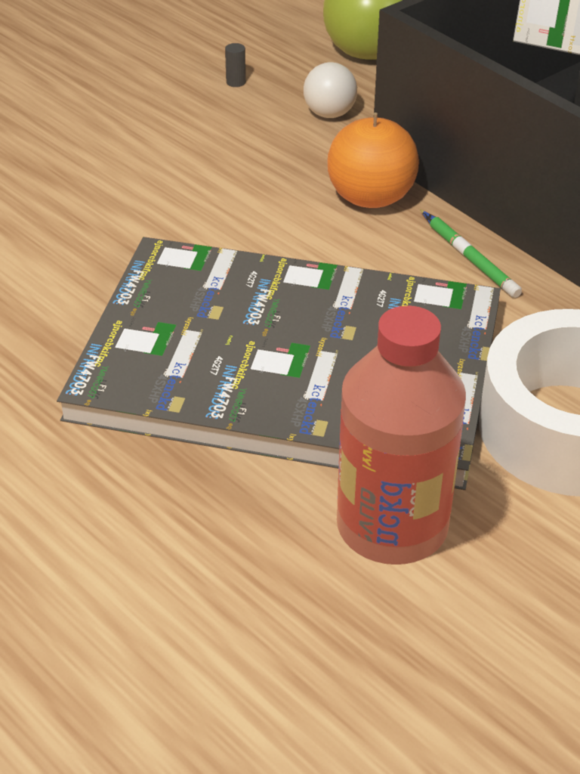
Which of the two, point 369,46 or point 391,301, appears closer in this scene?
point 391,301

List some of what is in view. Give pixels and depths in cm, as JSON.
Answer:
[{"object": "bottle", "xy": [399, 442], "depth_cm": 62.8}, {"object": "book", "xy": [258, 348], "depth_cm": 79.5}]

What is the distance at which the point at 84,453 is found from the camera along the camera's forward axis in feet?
2.470

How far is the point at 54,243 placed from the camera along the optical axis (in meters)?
0.901

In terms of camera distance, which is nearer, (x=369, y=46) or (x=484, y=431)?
(x=484, y=431)

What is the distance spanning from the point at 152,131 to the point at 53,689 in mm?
513

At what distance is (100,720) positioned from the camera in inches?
24.48

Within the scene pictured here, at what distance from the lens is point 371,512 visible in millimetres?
669

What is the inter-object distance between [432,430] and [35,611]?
0.751ft

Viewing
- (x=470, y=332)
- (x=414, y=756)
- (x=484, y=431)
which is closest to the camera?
(x=414, y=756)

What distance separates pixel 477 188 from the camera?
905mm

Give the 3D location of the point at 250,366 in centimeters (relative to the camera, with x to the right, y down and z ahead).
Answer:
(-2.4, -1.3, 78.3)

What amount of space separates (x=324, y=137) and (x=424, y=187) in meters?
0.101

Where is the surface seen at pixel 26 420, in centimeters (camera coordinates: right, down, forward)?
(-15.9, 2.0, 77.2)

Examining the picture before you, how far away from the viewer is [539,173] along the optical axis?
0.849m

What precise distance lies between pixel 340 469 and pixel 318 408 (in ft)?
0.276

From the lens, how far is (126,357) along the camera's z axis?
2.586 feet

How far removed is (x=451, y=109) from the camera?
88.9 cm
